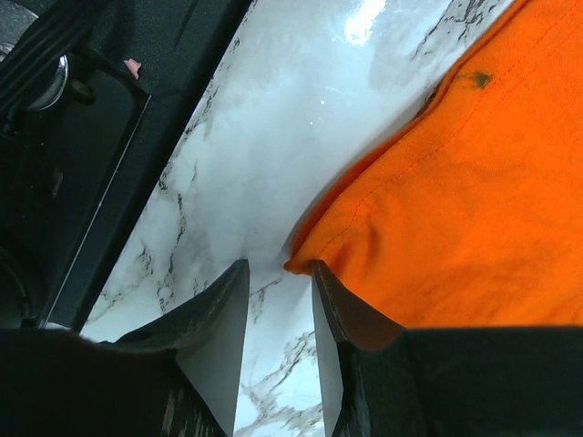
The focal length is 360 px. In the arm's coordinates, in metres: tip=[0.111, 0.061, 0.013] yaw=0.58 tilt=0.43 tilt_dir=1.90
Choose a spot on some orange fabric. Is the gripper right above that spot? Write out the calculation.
Orange fabric: pixel (452, 228)
Going straight down, the gripper lands at: (278, 261)
Offset right in the image ≈ 0.073 m
Offset up in the image ≈ 0.014 m
Image right, in the arm's axes = (cos(yaw), sin(yaw)) = (cos(0.58), sin(0.58)) = (0.836, 0.548)
Image up, in the arm's axes = (-sin(yaw), cos(yaw)) = (-0.548, 0.836)
Move = offset right × image right + offset up × image up = 0.073 × (0.836, 0.548) + 0.014 × (-0.548, 0.836) = (0.053, 0.052) m
Goal = tip + move = (0.111, 0.061) + (0.053, 0.052) = (0.164, 0.113) m
Distance to move = √(0.053² + 0.052²) = 0.074 m
Lined up (within 0.02 m)? 0.074 ≥ 0.02, so no
